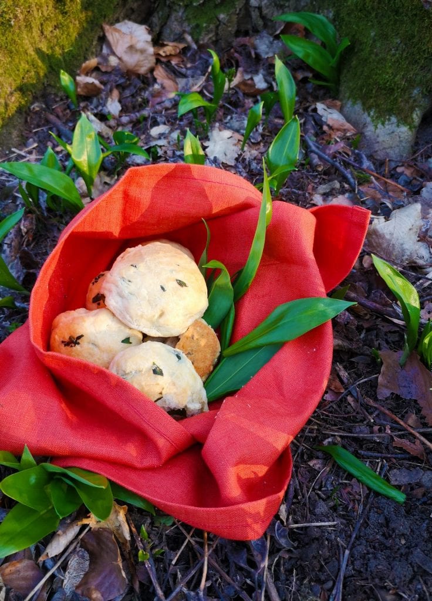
To pick up the small stick at (205, 564), how wide is it across?
=> about 0.3 cm
How wide is the green leaf at (289, 322) from the gripper's point of view?
=> about 2.5 cm
Of the two, the twig at (374, 174) and the small stick at (205, 564), which is closest to the camera?
=> the small stick
Does the curled dry leaf at (131, 46) measure wider than 2 cm across? Yes or no?
=> yes
What's the end-to-end length of the small stick at (205, 564)?
=> about 4.3 cm
I'm trying to tell which is farther from the camera, the curled dry leaf at (131, 46) or the green leaf at (289, 322).
=> the curled dry leaf
